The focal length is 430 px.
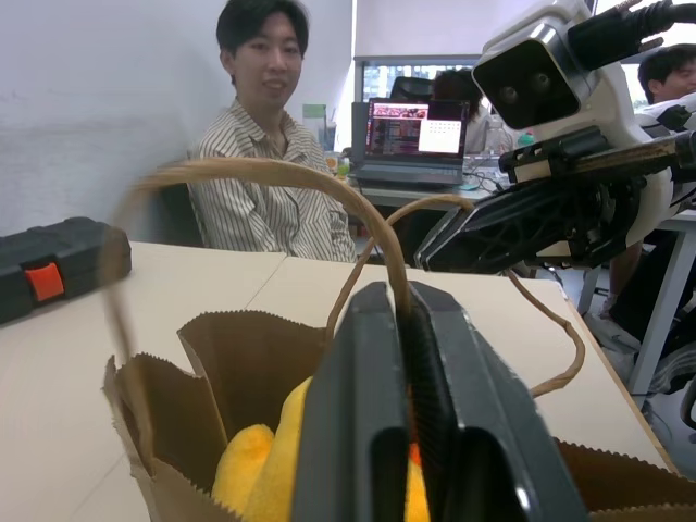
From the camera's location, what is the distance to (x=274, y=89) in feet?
3.132

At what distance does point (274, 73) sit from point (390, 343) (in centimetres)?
98.1

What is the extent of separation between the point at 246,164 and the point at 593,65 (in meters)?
0.165

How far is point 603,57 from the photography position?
0.176 m

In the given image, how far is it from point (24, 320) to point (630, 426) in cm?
68.1

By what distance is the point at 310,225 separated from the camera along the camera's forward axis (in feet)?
3.443

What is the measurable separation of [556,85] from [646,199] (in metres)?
0.073

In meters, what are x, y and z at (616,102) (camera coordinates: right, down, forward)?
(0.120, -0.070, 0.186)

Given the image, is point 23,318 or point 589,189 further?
point 23,318

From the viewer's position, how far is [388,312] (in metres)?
0.077

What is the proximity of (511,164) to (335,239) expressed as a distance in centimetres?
85.5

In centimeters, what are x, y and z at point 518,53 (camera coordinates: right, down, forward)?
(7.5, -8.9, 18.2)

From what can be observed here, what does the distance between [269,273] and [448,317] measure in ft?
2.054

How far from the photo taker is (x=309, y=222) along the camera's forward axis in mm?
1050

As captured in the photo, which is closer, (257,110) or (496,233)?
(496,233)

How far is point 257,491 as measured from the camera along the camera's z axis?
0.160m

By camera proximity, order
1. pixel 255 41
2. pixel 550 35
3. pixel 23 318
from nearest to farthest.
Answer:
pixel 550 35, pixel 23 318, pixel 255 41

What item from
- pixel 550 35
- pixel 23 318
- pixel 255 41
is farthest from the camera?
pixel 255 41

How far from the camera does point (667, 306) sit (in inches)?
42.85

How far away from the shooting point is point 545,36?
0.174m

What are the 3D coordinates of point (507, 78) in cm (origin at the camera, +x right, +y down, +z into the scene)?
(7.4, -8.3, 19.3)

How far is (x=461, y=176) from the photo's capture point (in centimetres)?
121.5
